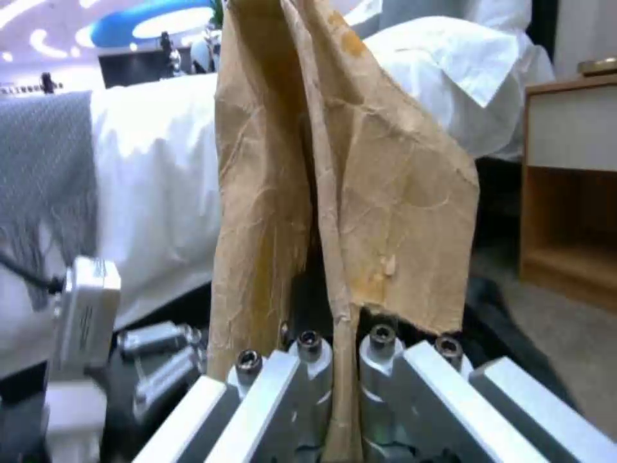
Prompt: I need the actual distance from the brown paper bag @ [341, 174] to pixel [28, 253], not the on-screen one. Answer in mm. No need to be exact.
Response: 497 mm

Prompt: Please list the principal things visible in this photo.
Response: Brown paper, metallic gripper, white bedding, grey fabric, nightstand, floor.

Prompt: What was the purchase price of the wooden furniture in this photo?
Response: The photo cannot show its price.

Prompt: Is the brown paper bag @ [341, 174] nearer than 200 mm to the camera or not? Write 1 for yes and 0 for no.
Response: 1

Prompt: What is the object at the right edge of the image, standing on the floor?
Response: A wooden nightstand.

